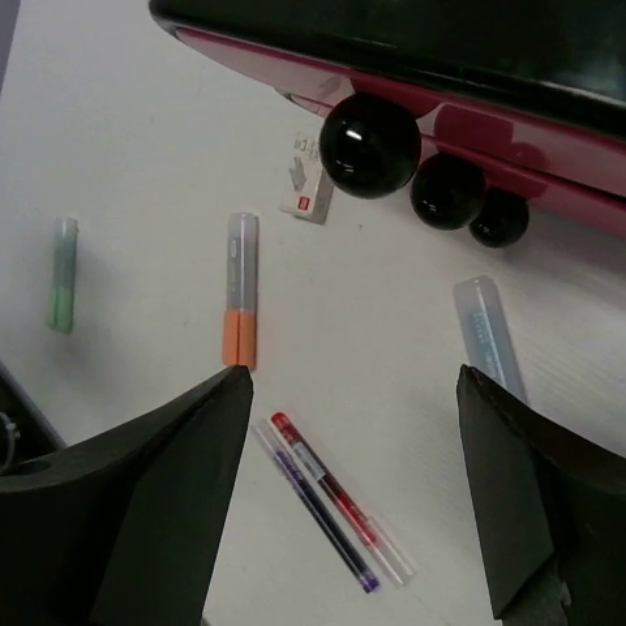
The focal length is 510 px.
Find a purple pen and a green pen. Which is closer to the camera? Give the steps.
Purple pen: at (264, 433), depth ~ 38.1 cm
Green pen: at (60, 305), depth ~ 52.0 cm
Compare the depths: 38.1 < 52.0
Answer: purple pen
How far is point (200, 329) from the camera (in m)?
0.422
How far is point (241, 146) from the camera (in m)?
0.398
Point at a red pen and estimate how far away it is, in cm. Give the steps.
Pixel: (377, 541)
Opposite edges: (273, 416), (407, 580)
Apparent size = sqrt((407 - 273)**2 + (580 - 416)**2) = 212 px
Actual size ~ 14.2 cm
Depth = focal length * actual size / apparent size = 510 * 14.2 / 212 = 34.2 cm
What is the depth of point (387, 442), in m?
0.325
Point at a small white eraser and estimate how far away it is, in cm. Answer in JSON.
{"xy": [307, 196], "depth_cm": 34.2}
